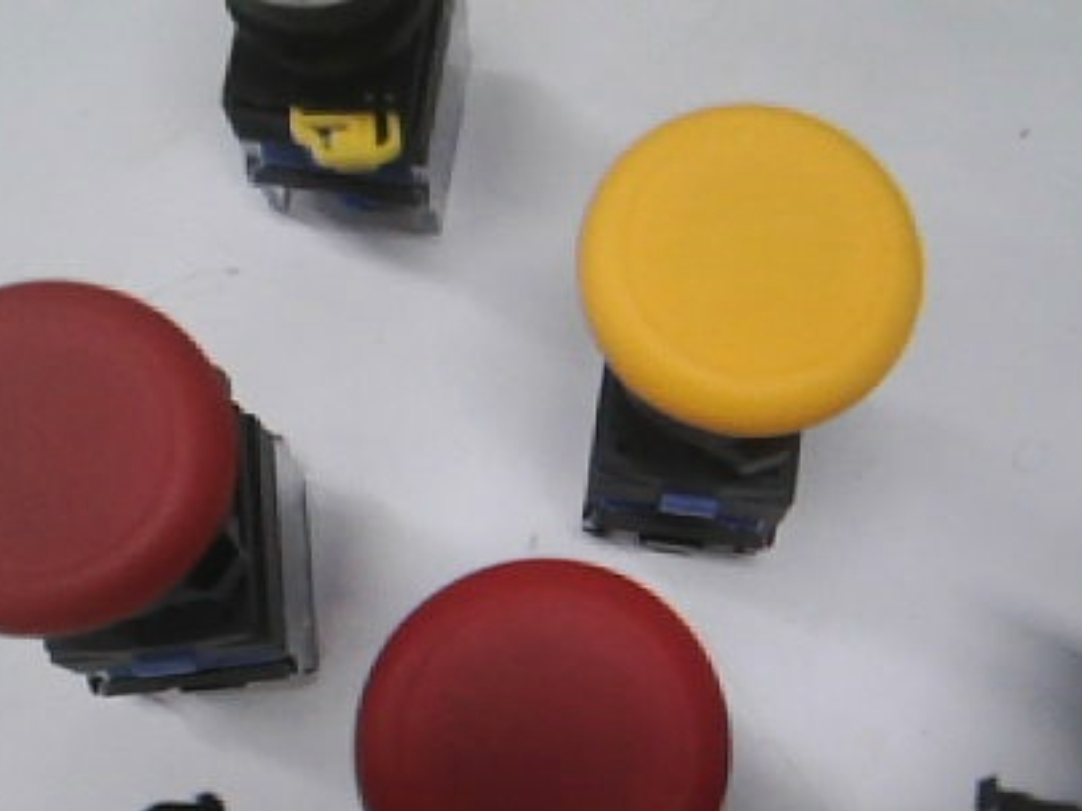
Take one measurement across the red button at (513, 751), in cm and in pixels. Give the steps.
Physical size ≈ 3.8 cm
Endpoints: (358, 751), (728, 751)
Size in the image = 728 - 358 = 370 px
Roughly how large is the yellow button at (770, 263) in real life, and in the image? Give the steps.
Physical size ≈ 3.7 cm
Endpoints: (589, 318), (910, 222)
Size in the image = √((910 - 589)² + (318 - 222)²) = 335 px
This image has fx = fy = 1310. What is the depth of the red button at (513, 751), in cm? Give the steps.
Distance from the camera = focal length · physical size / size in the image = 1310 · 3.8 / 370 = 13.5 cm
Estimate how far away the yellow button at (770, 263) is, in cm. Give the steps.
Distance from the camera = focal length · physical size / size in the image = 1310 · 3.7 / 335 = 14.5 cm
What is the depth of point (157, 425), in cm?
13.7
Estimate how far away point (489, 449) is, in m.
0.216
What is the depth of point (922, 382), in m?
0.221
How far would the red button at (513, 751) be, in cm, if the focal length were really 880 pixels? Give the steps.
Distance from the camera = focal length · physical size / size in the image = 880 · 3.8 / 370 = 9.0 cm
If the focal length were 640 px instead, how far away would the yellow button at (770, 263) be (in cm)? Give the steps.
Distance from the camera = focal length · physical size / size in the image = 640 · 3.7 / 335 = 7.1 cm
